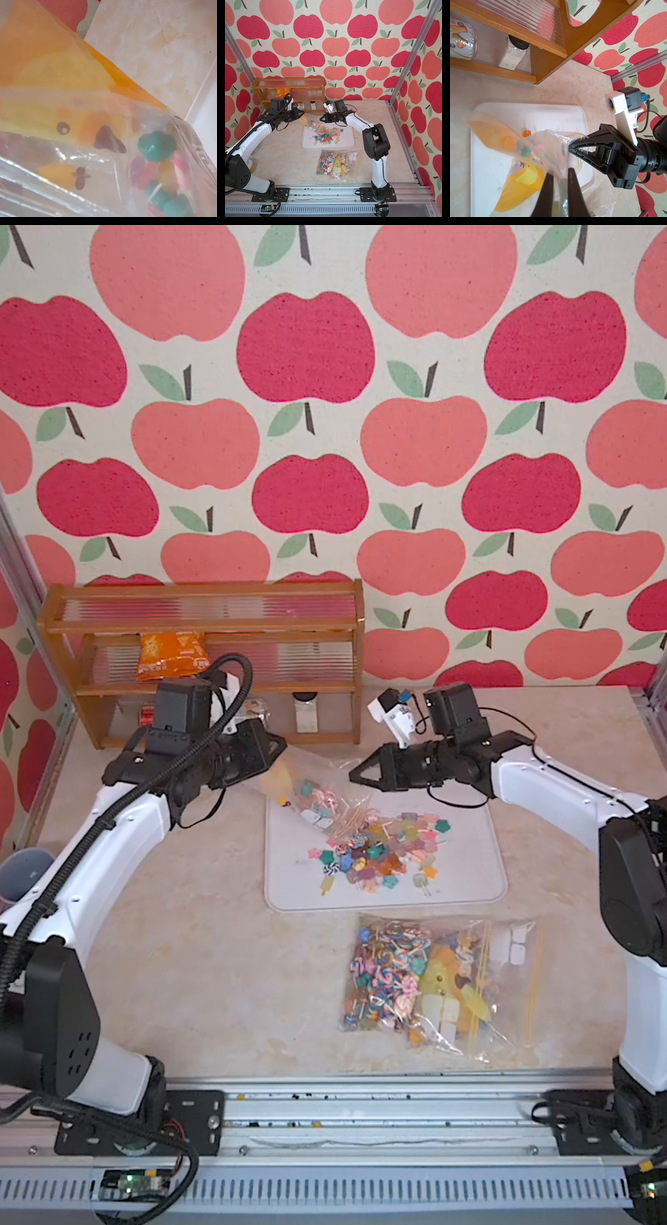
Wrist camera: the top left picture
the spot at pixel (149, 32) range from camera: 38.2 cm
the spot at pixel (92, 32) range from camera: 56.2 cm
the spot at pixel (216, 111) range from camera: 24.6 cm
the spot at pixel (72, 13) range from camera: 61.1 cm
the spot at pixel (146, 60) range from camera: 37.2 cm
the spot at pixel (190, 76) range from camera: 29.2 cm
